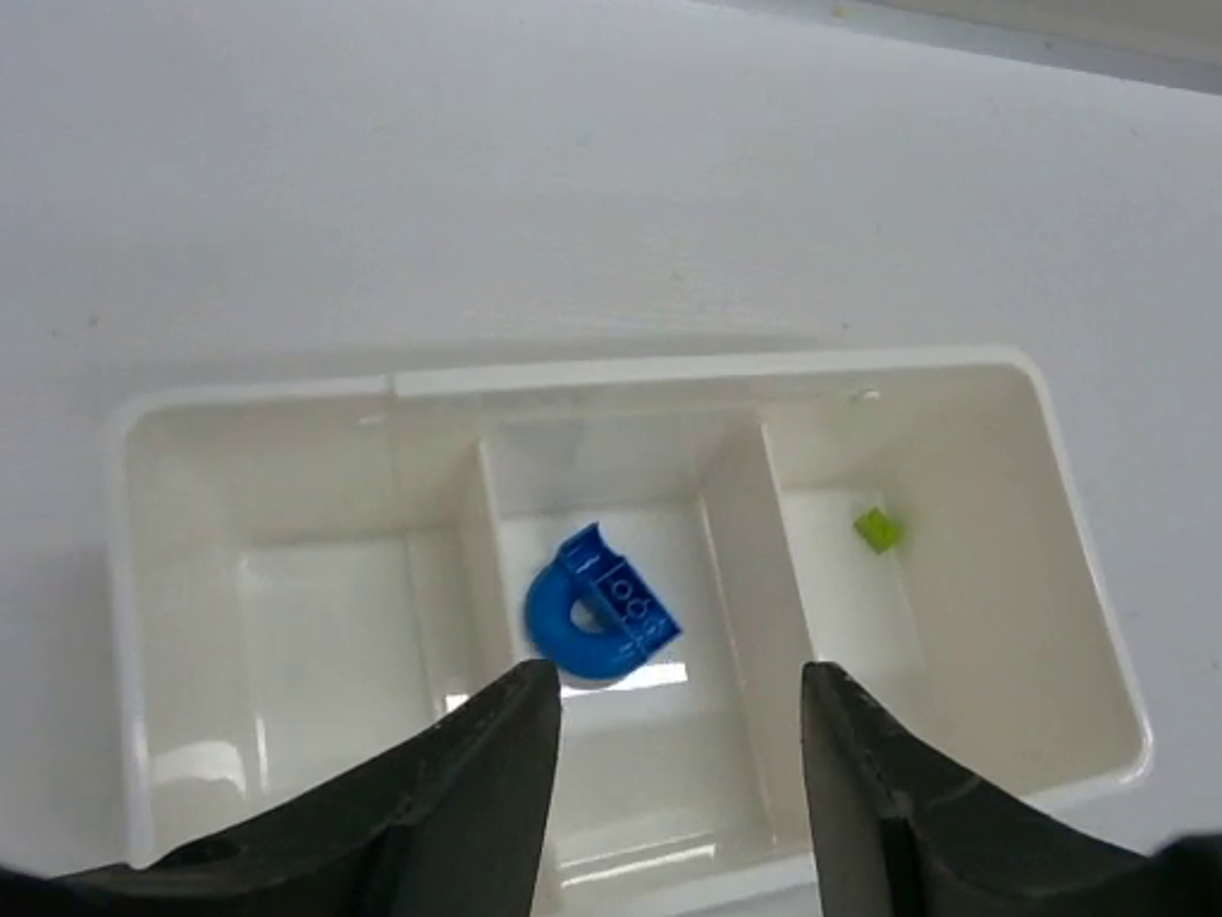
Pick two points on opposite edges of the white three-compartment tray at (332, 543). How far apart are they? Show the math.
Real span ≈ 26.2 cm
Edge pixels: (121, 680), (1112, 621)
Apparent span = √((1112 - 121)² + (680 - 621)²) = 993 px
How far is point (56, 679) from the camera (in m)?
0.27
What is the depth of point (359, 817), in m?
0.08
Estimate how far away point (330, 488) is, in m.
0.27
